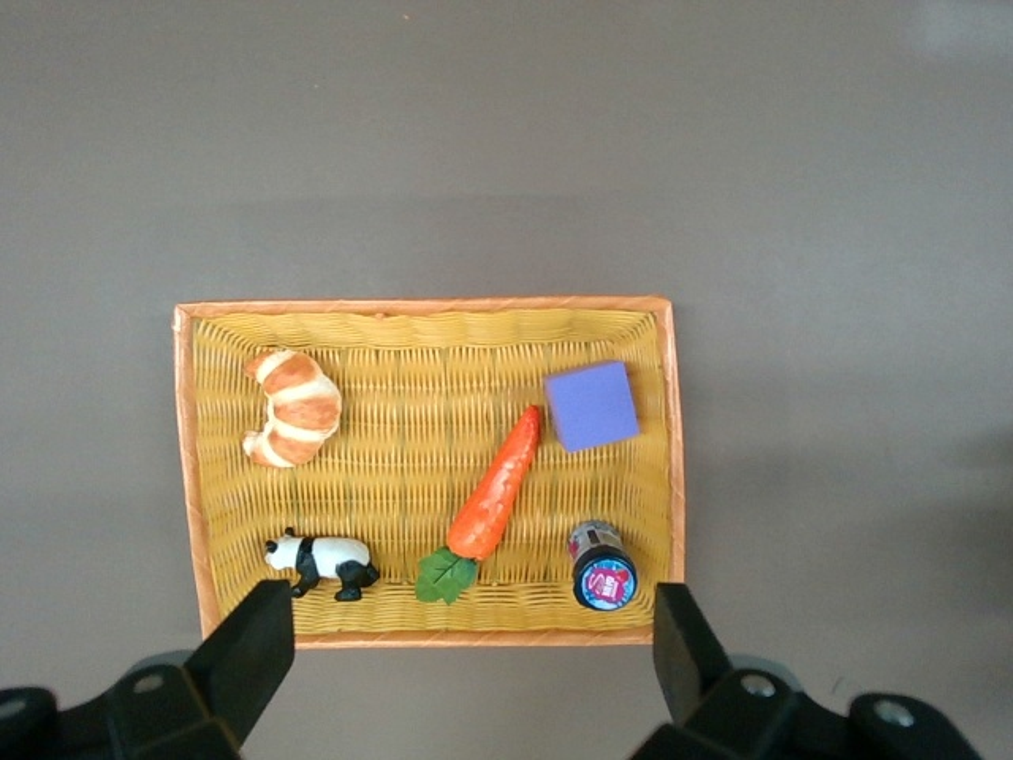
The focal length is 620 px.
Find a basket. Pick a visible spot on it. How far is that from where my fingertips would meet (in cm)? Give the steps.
Where the fingertips would meet: pixel (473, 618), depth ≈ 16.4 cm
Basket: pixel (437, 379), depth ≈ 54.6 cm
Forward = object depth - fingertip depth = 54.6 - 16.4 = 38.2 cm
Right of the fingertips ≈ -5.5 cm
Down from the fingertips ≈ -6.9 cm
Total distance = √(forward² + right² + down²) = √(38.2² + (-5.5)² + (-6.9)²) = 39.2 cm
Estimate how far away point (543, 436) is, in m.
0.548
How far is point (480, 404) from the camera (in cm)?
54.8
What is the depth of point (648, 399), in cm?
51.2
